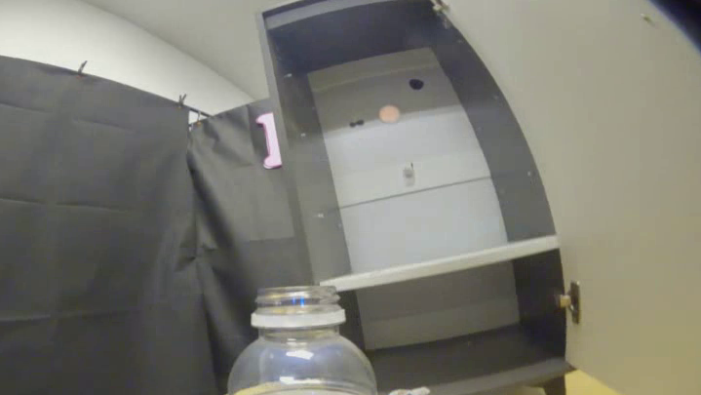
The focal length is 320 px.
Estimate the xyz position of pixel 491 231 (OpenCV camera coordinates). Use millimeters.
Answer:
(332, 76, 673)

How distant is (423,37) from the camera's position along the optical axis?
2.423ft

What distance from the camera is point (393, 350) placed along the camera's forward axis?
1.997 feet

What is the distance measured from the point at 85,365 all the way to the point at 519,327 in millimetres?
1127

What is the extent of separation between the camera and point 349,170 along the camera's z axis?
0.766 m

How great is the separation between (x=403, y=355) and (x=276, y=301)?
0.568m

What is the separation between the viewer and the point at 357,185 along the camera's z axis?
2.468 ft

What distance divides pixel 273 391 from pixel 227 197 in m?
0.990

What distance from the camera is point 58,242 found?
0.606 meters

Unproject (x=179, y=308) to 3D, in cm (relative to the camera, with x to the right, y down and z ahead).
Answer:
(-54.5, 39.5, 83.3)

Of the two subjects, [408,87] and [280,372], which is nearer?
[280,372]

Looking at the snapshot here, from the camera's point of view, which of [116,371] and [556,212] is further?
[116,371]

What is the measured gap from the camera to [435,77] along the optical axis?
0.794 m

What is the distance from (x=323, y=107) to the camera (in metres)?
0.826

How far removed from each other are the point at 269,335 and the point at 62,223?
972 mm

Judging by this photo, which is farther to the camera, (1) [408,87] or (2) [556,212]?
(1) [408,87]

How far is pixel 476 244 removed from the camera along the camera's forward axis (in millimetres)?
673
